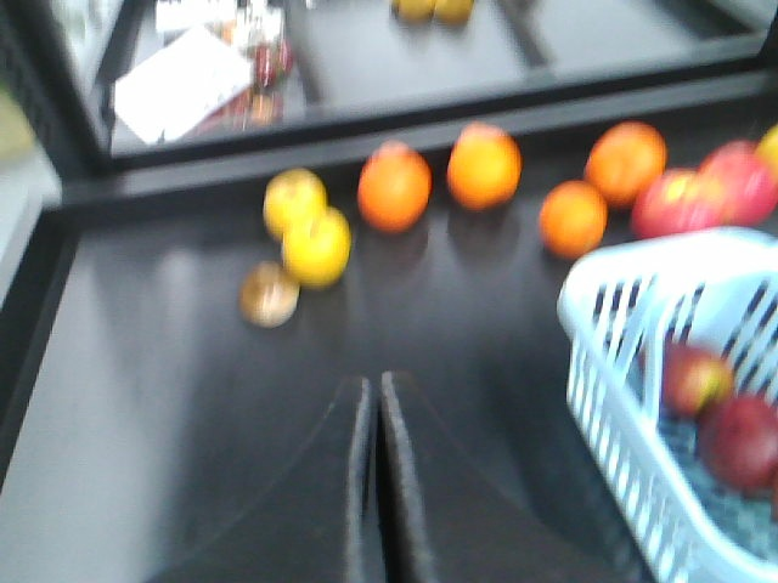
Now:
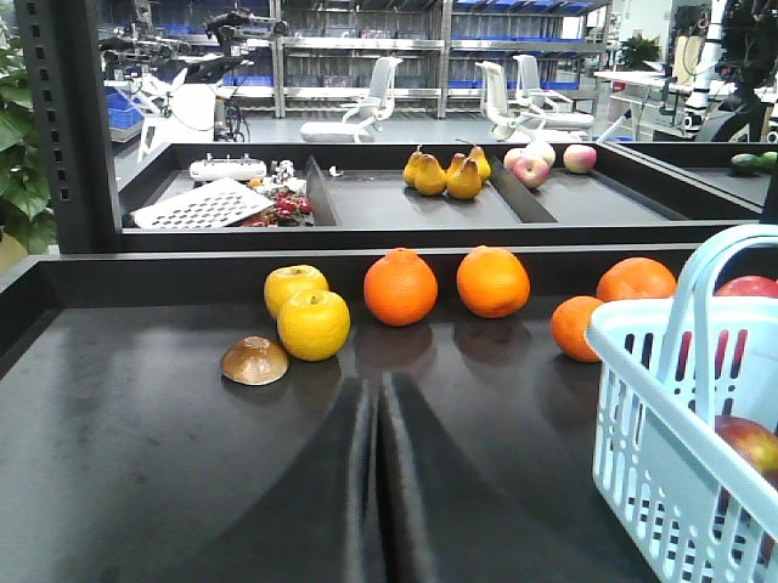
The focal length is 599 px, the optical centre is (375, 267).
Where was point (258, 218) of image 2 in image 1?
[242, 97]
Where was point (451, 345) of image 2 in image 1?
[446, 244]
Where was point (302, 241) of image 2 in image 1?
[290, 134]
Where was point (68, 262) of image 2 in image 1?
[72, 207]
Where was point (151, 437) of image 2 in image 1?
[195, 387]
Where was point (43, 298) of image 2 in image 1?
[58, 236]
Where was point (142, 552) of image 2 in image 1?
[213, 500]
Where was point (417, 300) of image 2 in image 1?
[410, 206]
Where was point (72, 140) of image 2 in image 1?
[36, 83]
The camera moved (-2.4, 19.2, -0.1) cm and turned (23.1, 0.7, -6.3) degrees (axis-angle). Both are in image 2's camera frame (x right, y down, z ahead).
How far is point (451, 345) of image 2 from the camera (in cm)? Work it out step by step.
Match in image 1: (446, 244)
Lens distortion: small
With the camera's turn undone = (446, 244) rotated by (-23.1, -0.7, 6.3) degrees = (432, 504)
Disparity in y = 504 - 345 = 159 px
Pixels from centre = 504 - 267 = 237 px
Depth = (focal length · move down - pixels from centre · move ahead) / disparity = (599 · 19.2 - 237 · (-0.1)) / 159 = (11500.8 - (-23.7)) / 159 = 11524.5 / 159 = 72.5 cm
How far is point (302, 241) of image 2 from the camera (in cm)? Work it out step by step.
Match in image 1: (290, 134)
Lens distortion: small
With the camera's turn undone = (290, 134) rotated by (-23.1, -0.7, 6.3) degrees = (285, 369)
Disparity in y = 369 - 241 = 128 px
Pixels from centre = 369 - 267 = 102 px
Depth = (focal length · move down - pixels from centre · move ahead) / disparity = (599 · 19.2 - 102 · (-0.1)) / 128 = (11500.8 - (-10.2)) / 128 = 11511 / 128 = 89.9 cm
